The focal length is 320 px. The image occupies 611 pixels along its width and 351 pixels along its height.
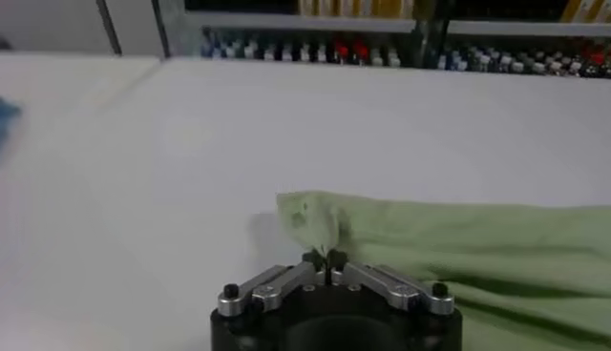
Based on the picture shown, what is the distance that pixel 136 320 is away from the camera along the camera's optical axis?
0.211 metres

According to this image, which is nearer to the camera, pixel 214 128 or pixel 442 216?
pixel 442 216

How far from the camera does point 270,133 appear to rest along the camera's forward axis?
395 millimetres

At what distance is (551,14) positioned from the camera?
1145mm

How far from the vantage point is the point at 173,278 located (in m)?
0.236

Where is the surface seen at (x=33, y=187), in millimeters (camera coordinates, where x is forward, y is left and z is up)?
(309, 269, -7)

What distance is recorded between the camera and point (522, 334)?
23.5cm

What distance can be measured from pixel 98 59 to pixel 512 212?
686mm

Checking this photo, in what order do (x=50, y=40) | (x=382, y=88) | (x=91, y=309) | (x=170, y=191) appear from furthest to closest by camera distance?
(x=50, y=40)
(x=382, y=88)
(x=170, y=191)
(x=91, y=309)

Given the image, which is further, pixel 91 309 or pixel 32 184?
pixel 32 184

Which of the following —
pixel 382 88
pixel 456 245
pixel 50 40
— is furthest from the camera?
pixel 50 40

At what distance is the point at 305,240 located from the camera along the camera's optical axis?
25.8 centimetres

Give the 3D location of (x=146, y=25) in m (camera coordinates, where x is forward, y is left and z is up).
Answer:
(1.815, 0.925, 0.902)

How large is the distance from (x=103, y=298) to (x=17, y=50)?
2553mm

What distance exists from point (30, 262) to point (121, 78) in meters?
0.363

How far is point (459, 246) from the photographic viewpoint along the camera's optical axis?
26.2 cm

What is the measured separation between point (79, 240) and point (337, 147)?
0.882 feet

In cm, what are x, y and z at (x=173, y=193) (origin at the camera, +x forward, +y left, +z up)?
(30.7, 13.0, -1.2)

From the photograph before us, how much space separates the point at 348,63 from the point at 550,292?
1.180m

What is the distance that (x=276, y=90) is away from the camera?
0.490 meters

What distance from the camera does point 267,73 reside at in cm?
53.9

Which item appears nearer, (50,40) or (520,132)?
(520,132)

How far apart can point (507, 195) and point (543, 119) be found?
0.200 meters
